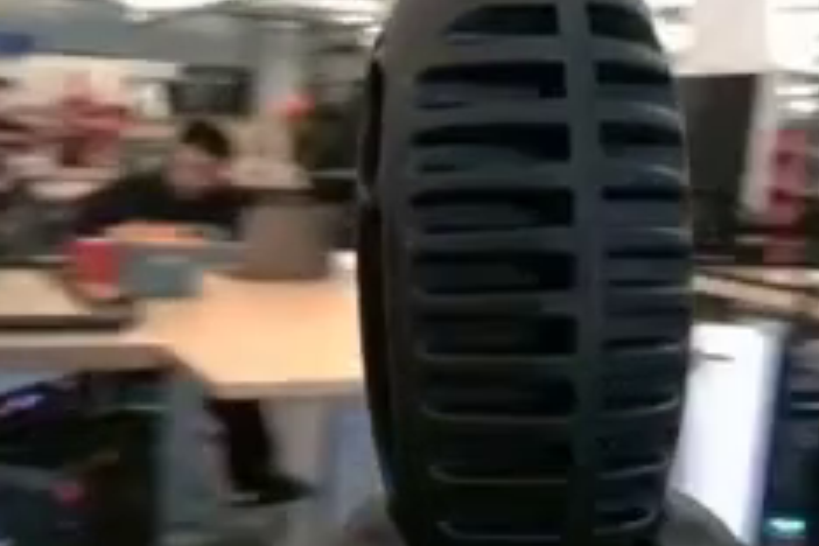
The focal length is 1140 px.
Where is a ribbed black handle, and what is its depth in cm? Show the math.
Position in the image: (526, 246)
Endpoints: (379, 439), (673, 439)
Span in pixels = 673 − 379 = 294 px
True span ≈ 2.4 cm
Depth = focal length × true span ÷ span in pixels = 1140 × 2.4 ÷ 294 = 9.3 cm
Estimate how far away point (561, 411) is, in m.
0.089
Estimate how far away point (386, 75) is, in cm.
9.0
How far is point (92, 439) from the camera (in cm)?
244.4
